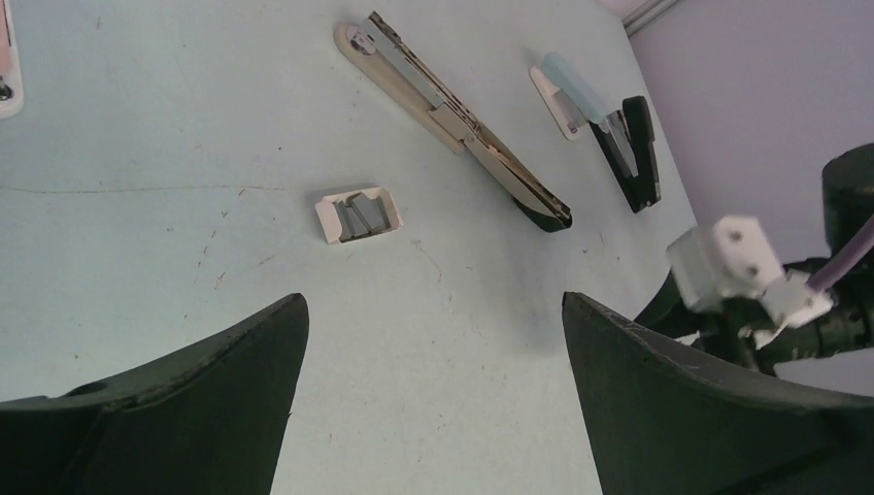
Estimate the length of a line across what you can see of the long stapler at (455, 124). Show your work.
True span: about 3.8 cm
Endpoints: (440, 140), (469, 111)
Span in the image = sqrt((469 - 440)^2 + (140 - 111)^2) = 41 px
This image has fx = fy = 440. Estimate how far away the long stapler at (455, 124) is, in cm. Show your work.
Distance from the camera = focal length * true span / span in the image = 440 * 3.8 / 41 = 40.8 cm
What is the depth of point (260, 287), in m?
0.27
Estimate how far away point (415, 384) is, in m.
0.32
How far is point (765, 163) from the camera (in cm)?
71.2
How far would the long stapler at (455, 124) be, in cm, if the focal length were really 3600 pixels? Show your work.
Distance from the camera = focal length * true span / span in the image = 3600 * 3.8 / 41 = 333.7 cm
